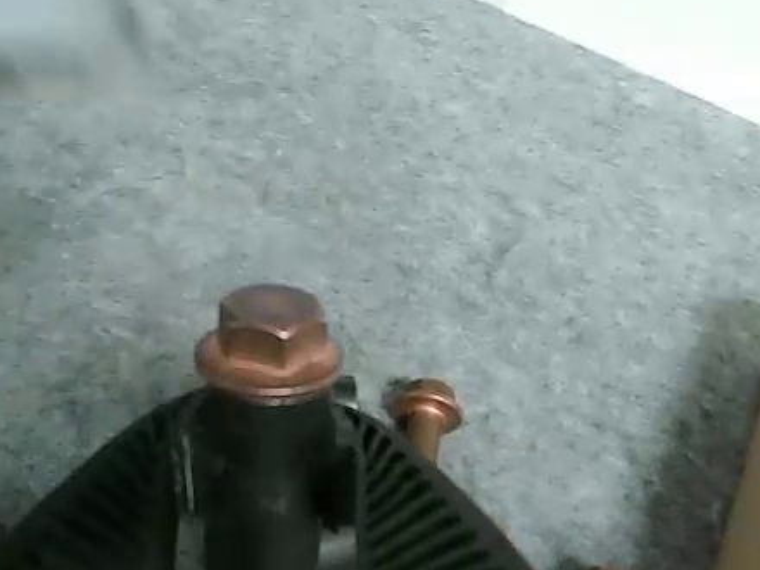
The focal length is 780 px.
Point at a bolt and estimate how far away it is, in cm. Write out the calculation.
Location: (425, 411)
Opposite edges: (406, 385), (446, 432)
Size in pixels = sqrt((446 - 406)**2 + (432 - 385)**2) = 62 px
Real size ~ 1.8 cm
Depth = focal length * real size / size in pixels = 780 * 1.8 / 62 = 22.6 cm
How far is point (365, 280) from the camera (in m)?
0.271
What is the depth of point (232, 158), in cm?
30.5
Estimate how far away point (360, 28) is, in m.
0.398
